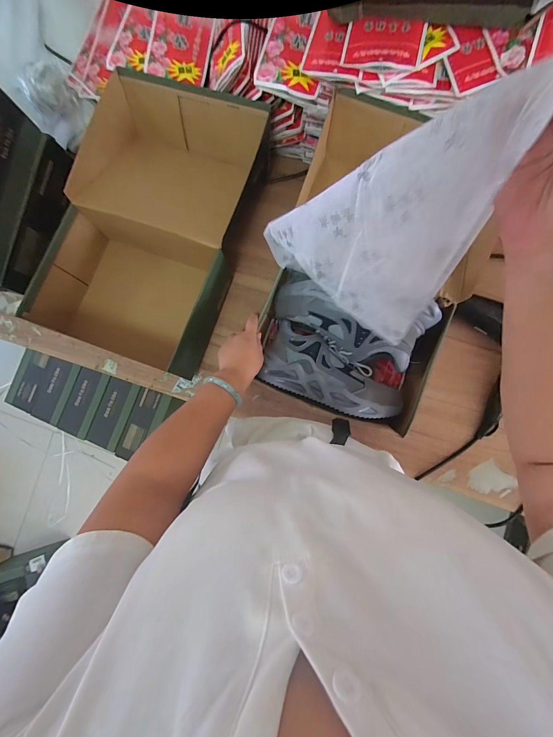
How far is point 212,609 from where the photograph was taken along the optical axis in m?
0.17

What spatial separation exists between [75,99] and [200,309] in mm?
621

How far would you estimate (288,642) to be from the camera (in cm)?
15.8

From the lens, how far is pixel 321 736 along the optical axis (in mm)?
131

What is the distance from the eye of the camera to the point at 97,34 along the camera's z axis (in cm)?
71.9

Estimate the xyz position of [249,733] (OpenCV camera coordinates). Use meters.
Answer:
(-0.012, 0.155, 0.132)

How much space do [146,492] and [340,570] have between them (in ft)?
0.73

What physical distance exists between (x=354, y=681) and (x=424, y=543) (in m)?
0.09

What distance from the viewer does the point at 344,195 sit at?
327mm

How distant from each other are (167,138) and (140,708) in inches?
35.16

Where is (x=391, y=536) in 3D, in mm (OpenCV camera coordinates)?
(75, 110, 202)

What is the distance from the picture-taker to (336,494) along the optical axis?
0.24m

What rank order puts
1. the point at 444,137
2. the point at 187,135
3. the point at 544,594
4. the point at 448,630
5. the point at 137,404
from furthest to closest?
the point at 137,404, the point at 187,135, the point at 444,137, the point at 544,594, the point at 448,630

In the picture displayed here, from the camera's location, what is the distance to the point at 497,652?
0.497 feet

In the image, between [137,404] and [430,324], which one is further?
[137,404]

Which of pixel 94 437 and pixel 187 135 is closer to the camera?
pixel 187 135

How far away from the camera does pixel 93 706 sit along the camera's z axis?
0.15 m

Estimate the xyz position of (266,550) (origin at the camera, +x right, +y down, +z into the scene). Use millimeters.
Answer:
(-7, 118, 200)

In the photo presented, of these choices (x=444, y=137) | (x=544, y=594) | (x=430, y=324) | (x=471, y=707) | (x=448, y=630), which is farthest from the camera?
(x=430, y=324)

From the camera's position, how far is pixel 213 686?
14.6 cm

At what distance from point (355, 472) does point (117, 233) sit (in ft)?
2.26

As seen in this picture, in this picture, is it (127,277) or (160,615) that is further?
(127,277)

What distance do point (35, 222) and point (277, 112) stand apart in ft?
1.78
